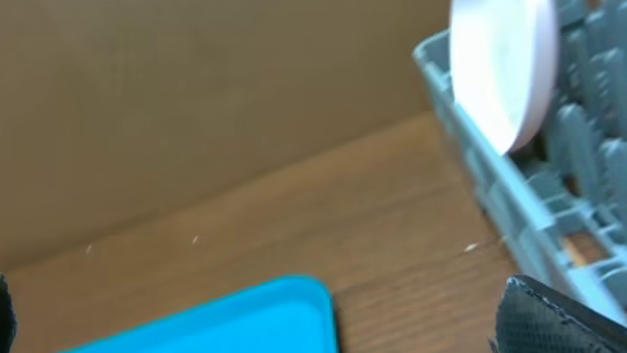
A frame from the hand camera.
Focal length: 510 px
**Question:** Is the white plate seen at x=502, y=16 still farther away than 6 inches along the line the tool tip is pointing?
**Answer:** yes

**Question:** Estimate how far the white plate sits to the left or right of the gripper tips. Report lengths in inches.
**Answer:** right 8.1

